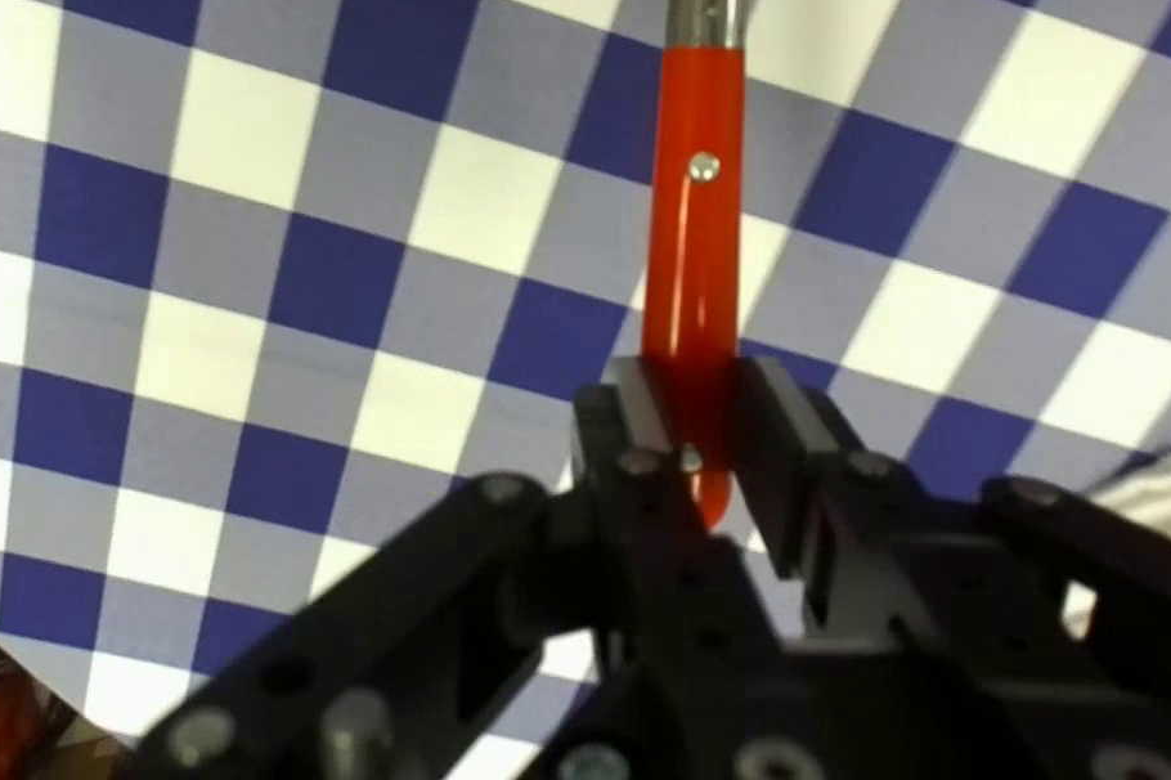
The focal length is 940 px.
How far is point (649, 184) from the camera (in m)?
0.32
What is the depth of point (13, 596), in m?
0.40
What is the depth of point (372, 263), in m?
0.33
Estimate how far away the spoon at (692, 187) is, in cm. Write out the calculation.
Real span ≈ 1.5 cm
Endpoints: (652, 186), (742, 190)
Span in the image = √((742 − 652)² + (190 − 186)²) = 90 px
Depth = focal length × real span ÷ span in the image = 940 × 1.5 ÷ 90 = 15.7 cm
